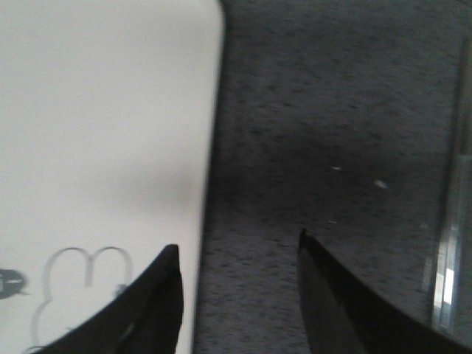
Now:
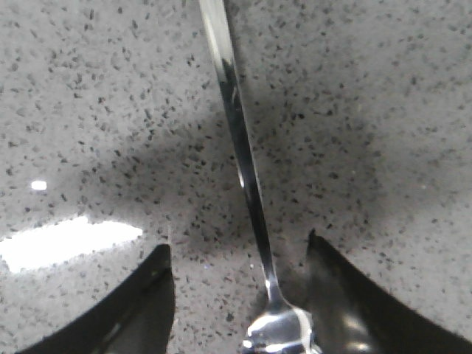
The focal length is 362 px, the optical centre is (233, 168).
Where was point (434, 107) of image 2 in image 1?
out of view
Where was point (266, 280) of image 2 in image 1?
out of view
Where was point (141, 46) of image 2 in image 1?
out of view
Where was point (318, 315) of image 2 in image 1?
on the gripper
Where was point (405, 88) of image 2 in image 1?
out of view
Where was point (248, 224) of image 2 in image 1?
out of view
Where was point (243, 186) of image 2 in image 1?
out of view
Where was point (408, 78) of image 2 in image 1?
out of view
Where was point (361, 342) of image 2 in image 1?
on the gripper
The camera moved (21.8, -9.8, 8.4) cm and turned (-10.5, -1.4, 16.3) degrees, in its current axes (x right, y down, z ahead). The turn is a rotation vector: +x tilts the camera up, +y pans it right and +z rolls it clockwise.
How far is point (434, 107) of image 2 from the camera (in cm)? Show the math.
In image 1: out of view, so can't triangulate
Depth ≈ 14.3 cm
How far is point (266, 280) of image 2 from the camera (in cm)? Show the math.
In image 1: out of view, so can't triangulate
Depth ≈ 15.0 cm
